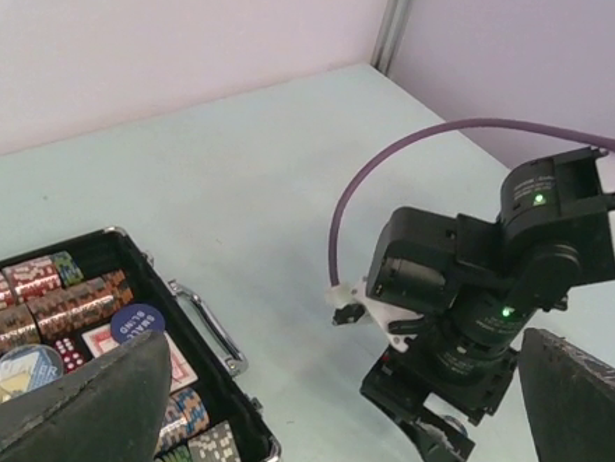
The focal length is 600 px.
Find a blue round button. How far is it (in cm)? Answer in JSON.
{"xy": [147, 315], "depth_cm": 55.6}
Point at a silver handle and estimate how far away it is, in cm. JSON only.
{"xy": [236, 361], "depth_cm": 56.4}
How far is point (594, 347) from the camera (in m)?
0.71
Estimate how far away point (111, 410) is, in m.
0.11
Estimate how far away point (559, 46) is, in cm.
84.8
